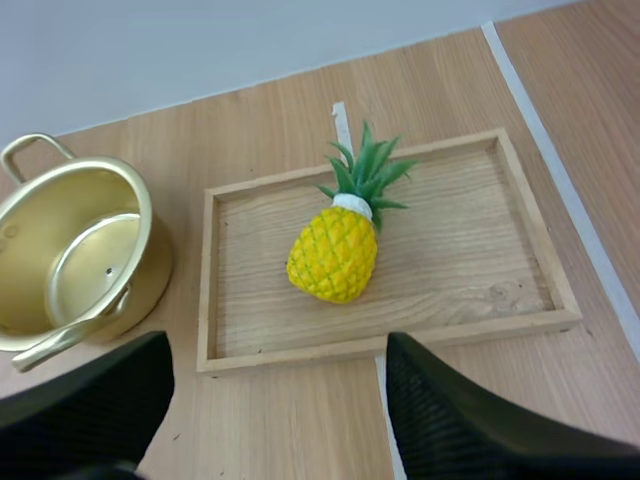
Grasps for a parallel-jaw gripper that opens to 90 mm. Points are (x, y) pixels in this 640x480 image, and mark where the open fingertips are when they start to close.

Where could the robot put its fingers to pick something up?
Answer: [[305, 201], [397, 239]]

